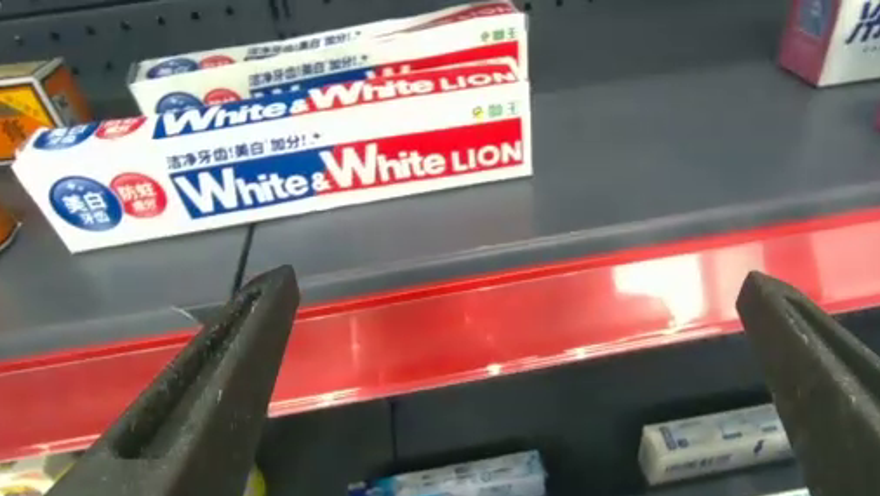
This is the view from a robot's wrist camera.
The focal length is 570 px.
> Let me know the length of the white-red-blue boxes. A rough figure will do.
~0.21m
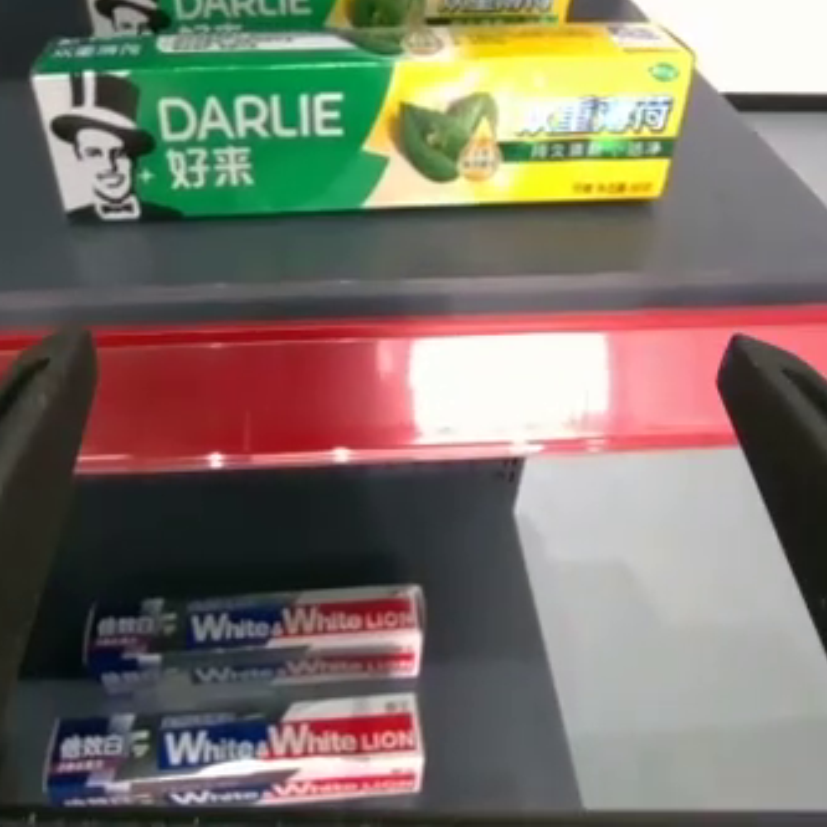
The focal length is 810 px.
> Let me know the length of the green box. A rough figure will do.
~0.19m
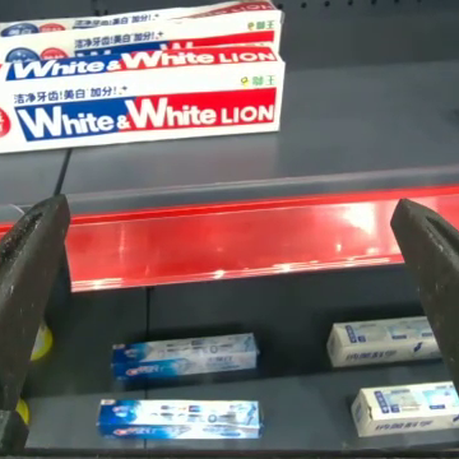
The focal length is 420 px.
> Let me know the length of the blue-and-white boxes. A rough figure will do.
~0.20m
